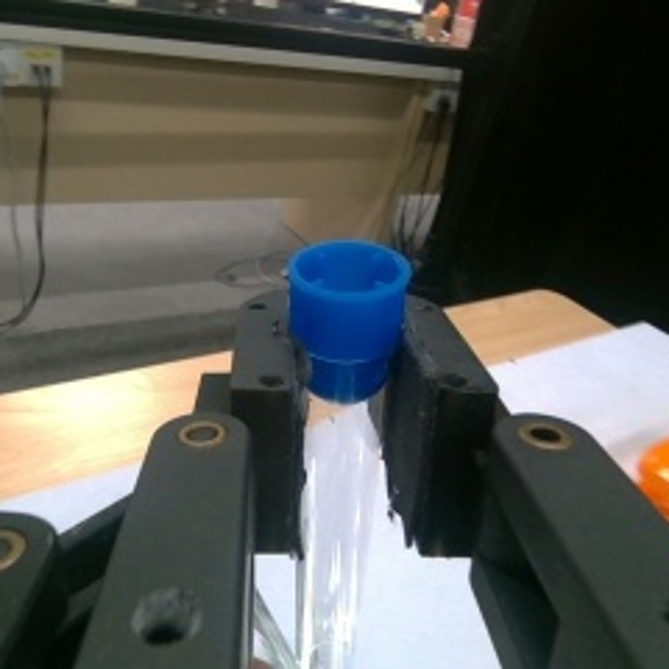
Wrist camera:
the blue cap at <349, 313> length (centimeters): 3
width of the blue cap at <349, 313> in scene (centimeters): 2
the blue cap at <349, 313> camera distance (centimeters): 9
